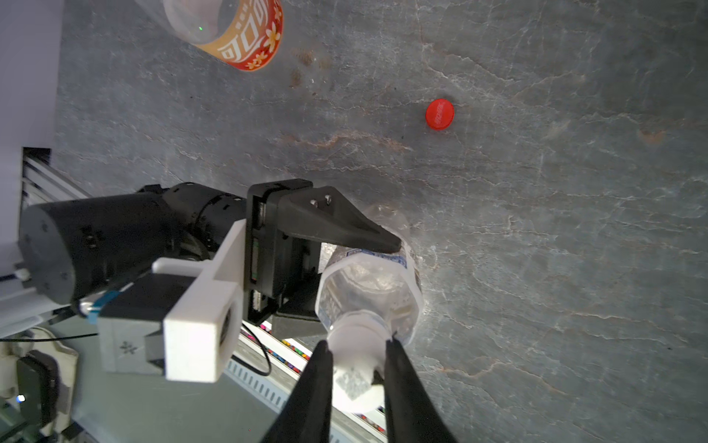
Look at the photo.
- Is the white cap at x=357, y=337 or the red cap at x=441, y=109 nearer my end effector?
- the white cap
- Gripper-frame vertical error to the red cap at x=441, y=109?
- up 64 mm
